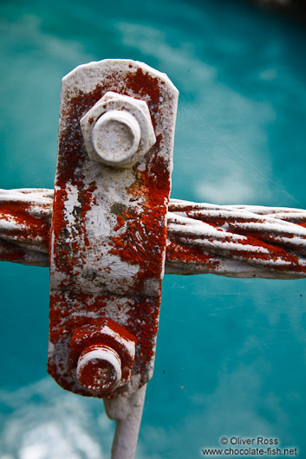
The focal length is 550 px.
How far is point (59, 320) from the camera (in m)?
0.20
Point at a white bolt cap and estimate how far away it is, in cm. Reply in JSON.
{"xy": [118, 130], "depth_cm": 18.0}
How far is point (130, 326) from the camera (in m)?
0.21
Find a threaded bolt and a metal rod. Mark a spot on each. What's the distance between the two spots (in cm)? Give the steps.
Threaded bolt: pixel (99, 369), depth ≈ 19.2 cm
Metal rod: pixel (126, 423), depth ≈ 24.3 cm
Offset across the image ≈ 3.7 cm
Depth offset = 24.3 − 19.2 = 5.1 cm
Straight-line distance = √(offset across the image² + depth offset²) = √(3.7² + 5.1²) = 6.3 cm
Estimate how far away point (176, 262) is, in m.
0.21
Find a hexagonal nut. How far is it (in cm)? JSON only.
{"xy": [101, 356], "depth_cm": 19.0}
